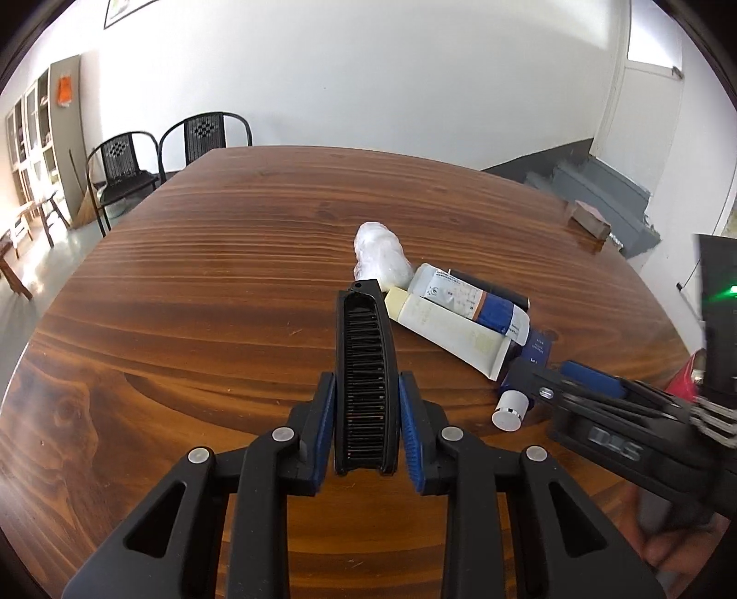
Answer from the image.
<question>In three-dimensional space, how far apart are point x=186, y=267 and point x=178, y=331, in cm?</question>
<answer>approx 8.2 cm</answer>
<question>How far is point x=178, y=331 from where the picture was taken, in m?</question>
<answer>Depth: 0.181 m.</answer>
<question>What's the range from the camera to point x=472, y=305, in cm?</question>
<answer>The depth is 19.6 cm.</answer>
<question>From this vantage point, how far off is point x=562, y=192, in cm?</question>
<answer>Maybe 143.4 cm.</answer>
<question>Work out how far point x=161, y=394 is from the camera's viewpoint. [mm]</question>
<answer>Estimated at 145 mm.</answer>
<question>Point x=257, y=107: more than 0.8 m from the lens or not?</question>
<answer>Yes</answer>
